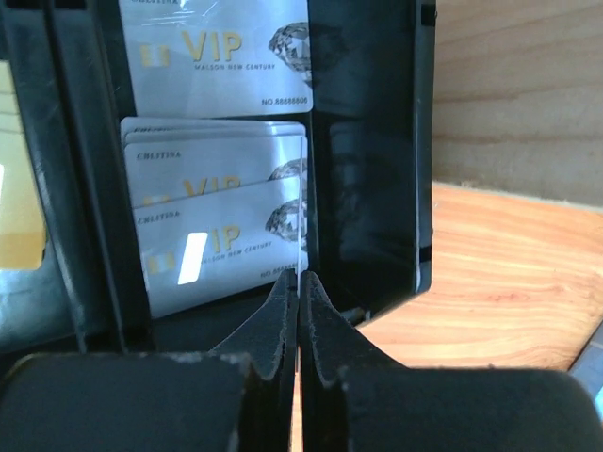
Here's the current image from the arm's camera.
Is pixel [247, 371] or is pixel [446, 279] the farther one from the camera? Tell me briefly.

Pixel [446, 279] sits farther back.

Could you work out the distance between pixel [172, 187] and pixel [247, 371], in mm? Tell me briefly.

It's about 159 millimetres.

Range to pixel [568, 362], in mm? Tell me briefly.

The camera is 399 millimetres from pixel [568, 362].

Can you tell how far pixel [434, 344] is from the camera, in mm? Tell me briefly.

Roughly 300 millimetres.

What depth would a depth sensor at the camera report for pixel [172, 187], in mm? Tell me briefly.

Maybe 181 millimetres.

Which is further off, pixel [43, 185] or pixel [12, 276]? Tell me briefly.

Pixel [12, 276], by depth.

